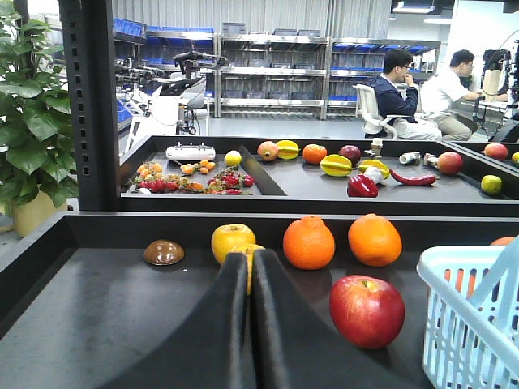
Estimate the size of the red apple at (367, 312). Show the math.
Actual span: about 9.5 cm
Opposite edges: (330, 312), (404, 312)
Span in pixels = 404 - 330 = 74 px
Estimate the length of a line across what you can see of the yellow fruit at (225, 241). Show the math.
Actual span: about 7.9 cm
Opposite edges: (212, 249), (249, 227)
Span in pixels = sqrt((249 - 212)^2 + (249 - 227)^2) = 43 px
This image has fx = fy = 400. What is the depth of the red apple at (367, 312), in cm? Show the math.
Depth = focal length * actual span / span in pixels = 400 * 9.5 / 74 = 51.4 cm
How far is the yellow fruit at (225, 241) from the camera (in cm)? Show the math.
Depth = focal length * actual span / span in pixels = 400 * 7.9 / 43 = 73.5 cm
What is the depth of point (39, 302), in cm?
61.0
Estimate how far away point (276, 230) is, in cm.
81.1
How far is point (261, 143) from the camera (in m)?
1.589
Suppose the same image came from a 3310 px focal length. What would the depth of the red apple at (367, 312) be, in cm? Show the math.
Depth = focal length * actual span / span in pixels = 3310 * 9.5 / 74 = 424.9 cm
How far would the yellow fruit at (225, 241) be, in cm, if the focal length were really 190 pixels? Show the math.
Depth = focal length * actual span / span in pixels = 190 * 7.9 / 43 = 34.9 cm
